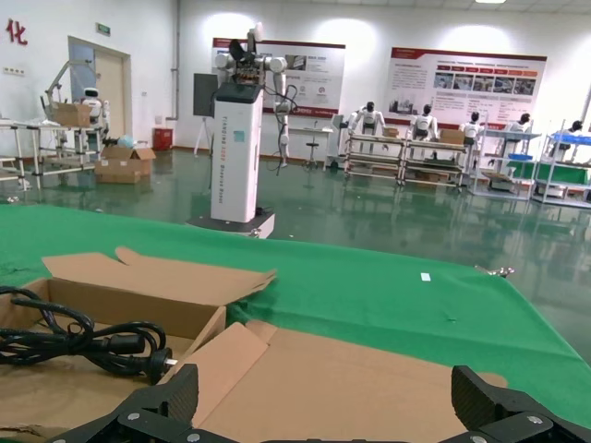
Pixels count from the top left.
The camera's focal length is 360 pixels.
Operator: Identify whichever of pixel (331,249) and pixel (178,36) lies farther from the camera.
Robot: Pixel (178,36)
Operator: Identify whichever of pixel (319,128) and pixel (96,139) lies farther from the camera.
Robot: Pixel (319,128)
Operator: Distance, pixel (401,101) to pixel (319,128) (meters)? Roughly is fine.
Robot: About 1.5 m
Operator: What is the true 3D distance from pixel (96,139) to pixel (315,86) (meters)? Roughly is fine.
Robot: About 3.7 m
